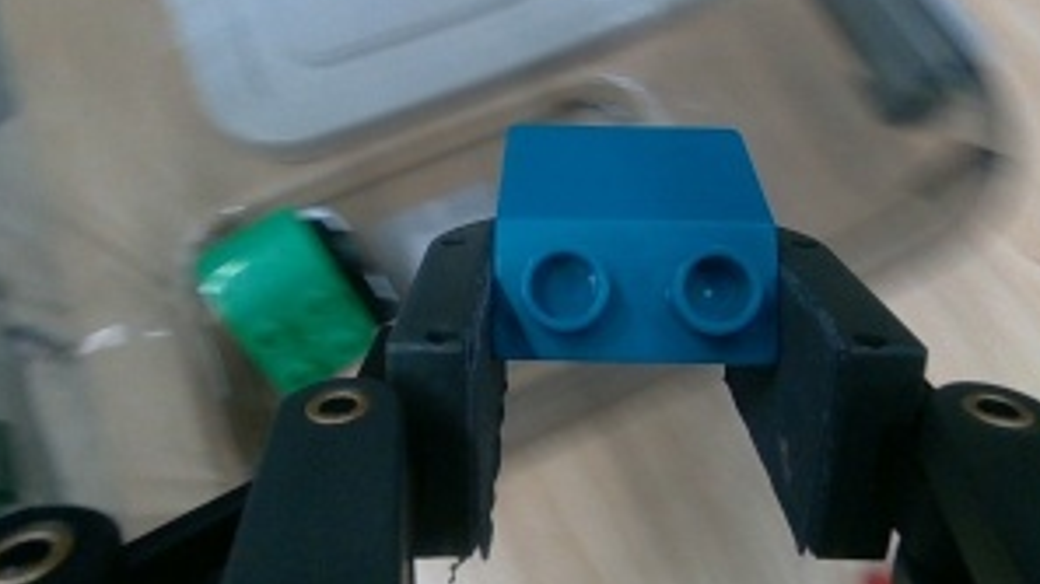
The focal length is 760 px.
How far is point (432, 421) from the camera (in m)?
0.076
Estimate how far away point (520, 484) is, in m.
0.260
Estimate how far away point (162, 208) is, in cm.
29.6
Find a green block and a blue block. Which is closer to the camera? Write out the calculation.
Green block: at (281, 295), depth ≈ 23.1 cm
Blue block: at (635, 232), depth ≈ 9.2 cm
Depths: 9.2 < 23.1
Closer to the camera: blue block
